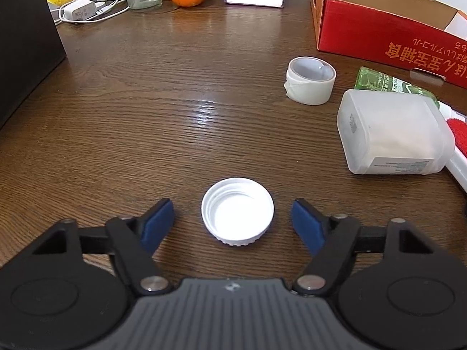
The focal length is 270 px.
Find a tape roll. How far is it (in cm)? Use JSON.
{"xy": [307, 80], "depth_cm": 21.9}
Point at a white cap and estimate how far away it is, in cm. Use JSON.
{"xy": [236, 206], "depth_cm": 15.2}
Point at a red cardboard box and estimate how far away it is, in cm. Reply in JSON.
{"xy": [361, 18], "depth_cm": 25.4}
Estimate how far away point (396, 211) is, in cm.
15.9
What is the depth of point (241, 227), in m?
0.145
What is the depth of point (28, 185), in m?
0.170
